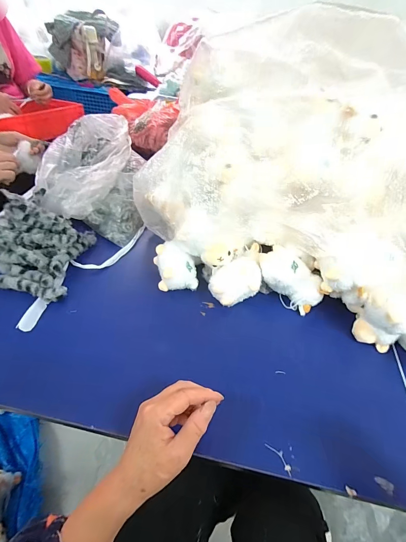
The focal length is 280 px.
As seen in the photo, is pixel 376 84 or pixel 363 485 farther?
pixel 376 84

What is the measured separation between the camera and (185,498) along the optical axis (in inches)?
16.81

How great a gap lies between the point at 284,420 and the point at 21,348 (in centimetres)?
36.6

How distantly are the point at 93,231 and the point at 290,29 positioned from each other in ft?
1.705

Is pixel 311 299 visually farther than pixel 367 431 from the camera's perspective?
Yes

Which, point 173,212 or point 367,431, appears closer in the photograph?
point 367,431

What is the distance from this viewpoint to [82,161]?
2.150ft

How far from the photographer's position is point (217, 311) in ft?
1.533

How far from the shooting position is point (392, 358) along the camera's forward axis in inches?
17.02

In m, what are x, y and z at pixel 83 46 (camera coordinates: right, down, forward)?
(-0.566, -1.064, 1.347)

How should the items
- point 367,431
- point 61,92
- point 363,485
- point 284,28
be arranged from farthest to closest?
point 61,92, point 284,28, point 367,431, point 363,485

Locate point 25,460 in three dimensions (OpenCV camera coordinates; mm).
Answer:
(-446, 477, 715)

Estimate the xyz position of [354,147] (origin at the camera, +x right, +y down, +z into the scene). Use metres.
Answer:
(0.205, -0.166, 0.383)

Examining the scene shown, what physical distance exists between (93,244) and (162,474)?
407 mm

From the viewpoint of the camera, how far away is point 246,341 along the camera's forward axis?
435mm

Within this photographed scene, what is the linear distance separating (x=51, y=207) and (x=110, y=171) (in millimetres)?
132

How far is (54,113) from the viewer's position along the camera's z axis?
3.506 feet

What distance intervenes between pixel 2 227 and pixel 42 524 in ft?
1.400

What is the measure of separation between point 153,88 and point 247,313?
1.422 m

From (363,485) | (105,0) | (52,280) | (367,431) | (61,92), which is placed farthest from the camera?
(105,0)

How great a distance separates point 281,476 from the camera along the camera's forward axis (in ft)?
1.032

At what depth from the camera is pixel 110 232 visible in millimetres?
557

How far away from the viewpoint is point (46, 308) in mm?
435
